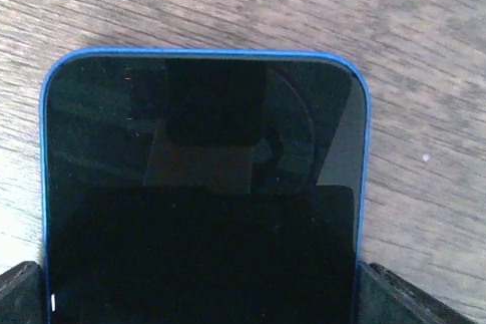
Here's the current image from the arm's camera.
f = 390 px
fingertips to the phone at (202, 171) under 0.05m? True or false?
True.
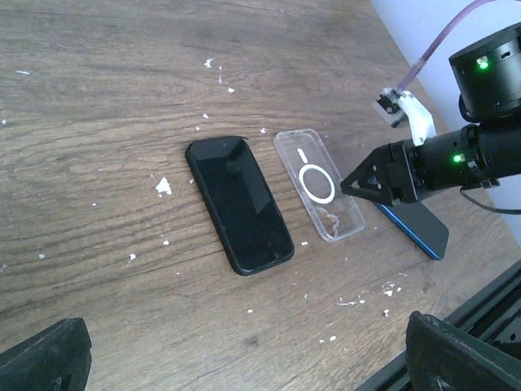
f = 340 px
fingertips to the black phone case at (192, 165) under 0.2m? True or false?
False.
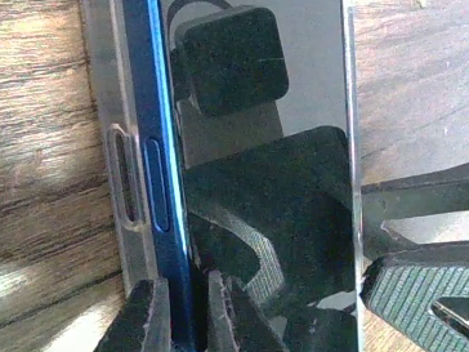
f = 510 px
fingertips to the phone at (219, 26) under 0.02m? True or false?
False.
